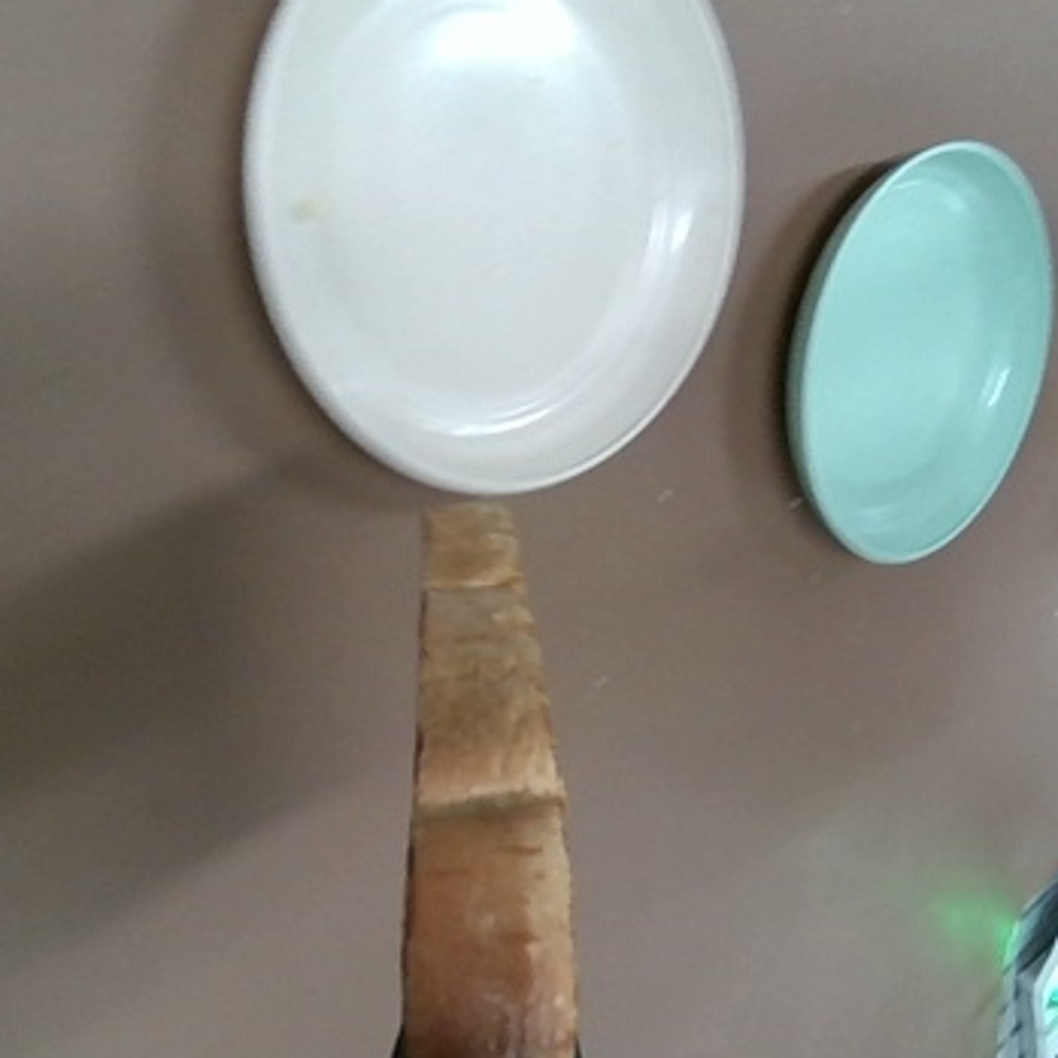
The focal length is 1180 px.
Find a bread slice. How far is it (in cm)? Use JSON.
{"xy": [489, 832], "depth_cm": 13.3}
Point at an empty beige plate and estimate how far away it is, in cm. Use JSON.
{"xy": [495, 168], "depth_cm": 39.7}
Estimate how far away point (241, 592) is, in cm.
38.7
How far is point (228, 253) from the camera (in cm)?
35.4
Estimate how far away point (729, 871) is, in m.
0.61
